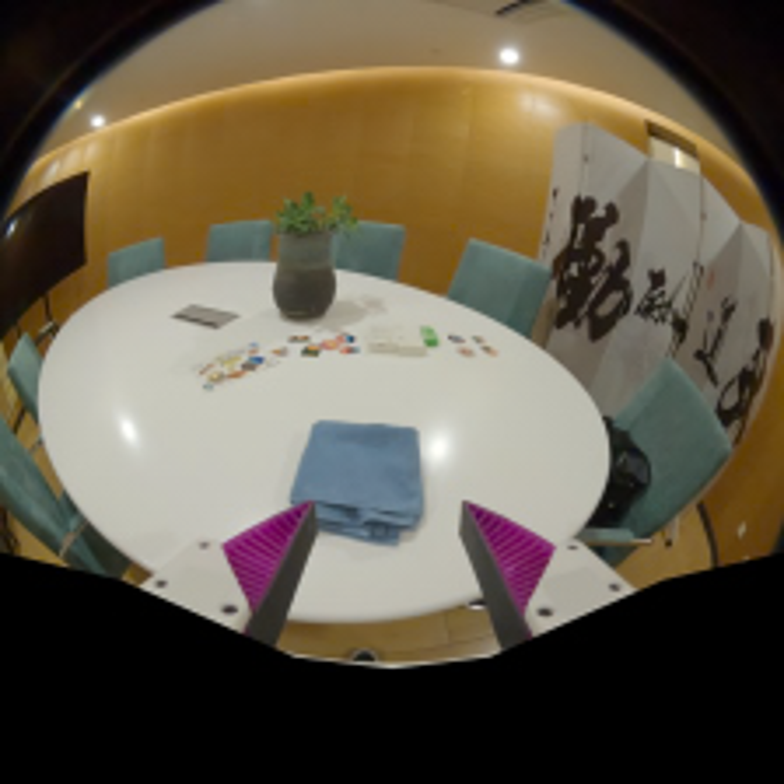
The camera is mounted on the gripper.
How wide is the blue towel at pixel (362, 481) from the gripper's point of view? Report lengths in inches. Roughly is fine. Roughly 7 inches.
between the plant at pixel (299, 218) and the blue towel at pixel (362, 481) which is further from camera The plant.
